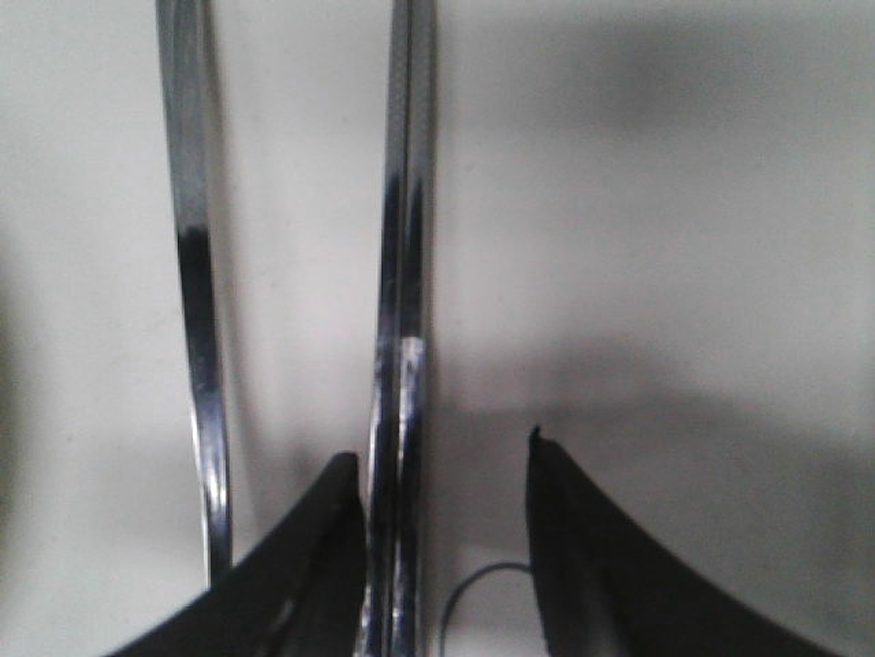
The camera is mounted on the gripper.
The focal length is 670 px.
up-down alignment to the slim shiny silver utensil @ (390,619), tool frame (cm)	down by 3.5
lateral correction for the slim shiny silver utensil @ (390,619)	left
the slim shiny silver utensil @ (390,619) forward distance from tips along the gripper's axis (cm)	0.8
